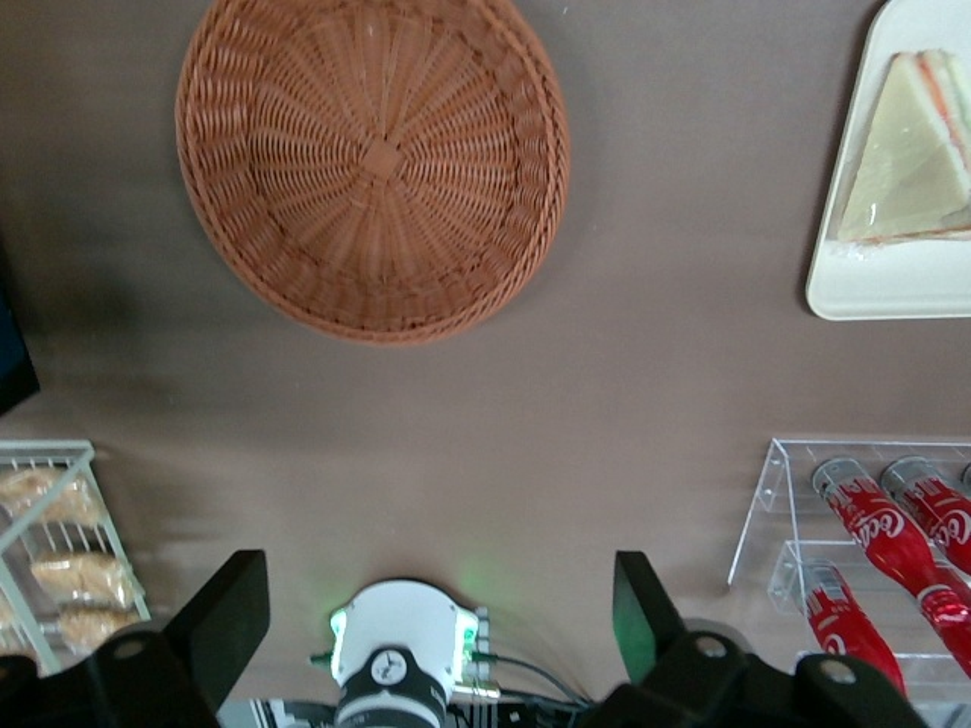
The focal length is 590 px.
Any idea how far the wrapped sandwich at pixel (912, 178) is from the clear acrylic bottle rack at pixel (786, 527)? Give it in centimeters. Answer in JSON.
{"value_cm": 40.6}

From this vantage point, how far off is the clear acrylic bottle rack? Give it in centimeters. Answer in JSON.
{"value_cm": 68.7}

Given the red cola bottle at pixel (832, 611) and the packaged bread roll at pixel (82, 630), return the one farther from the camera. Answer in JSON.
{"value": "packaged bread roll"}

